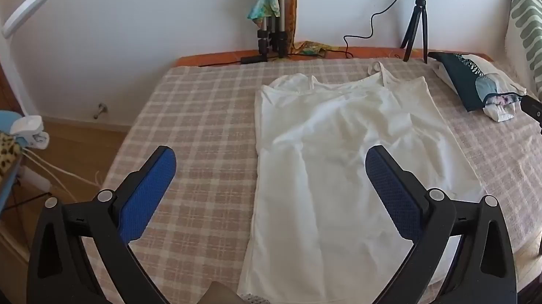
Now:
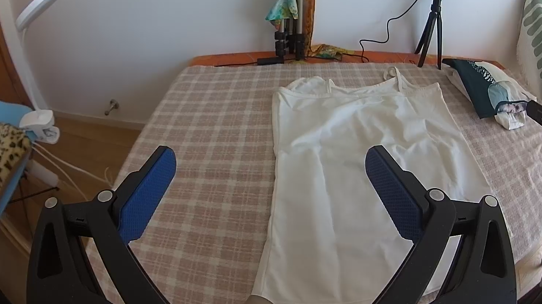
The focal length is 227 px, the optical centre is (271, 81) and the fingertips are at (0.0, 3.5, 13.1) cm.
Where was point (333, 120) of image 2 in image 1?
[315, 116]
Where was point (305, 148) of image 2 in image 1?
[287, 146]
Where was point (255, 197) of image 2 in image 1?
[238, 195]
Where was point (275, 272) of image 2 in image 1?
[258, 270]
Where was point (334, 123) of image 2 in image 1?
[317, 120]
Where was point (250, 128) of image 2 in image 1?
[233, 126]
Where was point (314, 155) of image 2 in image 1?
[296, 152]
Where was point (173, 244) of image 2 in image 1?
[160, 243]
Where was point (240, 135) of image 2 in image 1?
[223, 134]
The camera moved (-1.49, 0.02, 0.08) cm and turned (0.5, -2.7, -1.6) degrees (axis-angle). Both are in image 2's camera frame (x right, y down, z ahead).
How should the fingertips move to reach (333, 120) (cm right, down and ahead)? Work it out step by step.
Same point in image 1: (315, 116)
Lens distortion: small
With the camera's turn undone = (315, 116) rotated by (-0.5, 2.7, 1.6) degrees = (325, 120)
Disparity in x = 325 - 333 = -8 px, too small to triangulate
Estimated depth ≈ 36.9 cm
Right of the camera ≈ 10.5 cm
Down from the camera ≈ 6.6 cm
Offset = (right, down, depth) - fingertips = (10.5, 6.6, 36.9) - (0.0, 3.5, 13.1) = (10.5, 3.1, 23.8) cm
Between the fingers? no
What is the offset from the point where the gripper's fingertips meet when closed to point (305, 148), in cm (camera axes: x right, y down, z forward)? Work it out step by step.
Same point in image 1: (287, 146)
Lens distortion: small
With the camera's turn undone = (287, 146) rotated by (-0.5, 2.7, 1.6) degrees = (296, 149)
Disparity in x = 296 - 305 = -9 px, too small to triangulate
Estimated depth ≈ 32.1 cm
Right of the camera ≈ 5.1 cm
Down from the camera ≈ 10.0 cm
Offset = (right, down, depth) - fingertips = (5.1, 10.0, 32.1) - (0.0, 3.5, 13.1) = (5.1, 6.5, 19.0) cm
Between the fingers? no
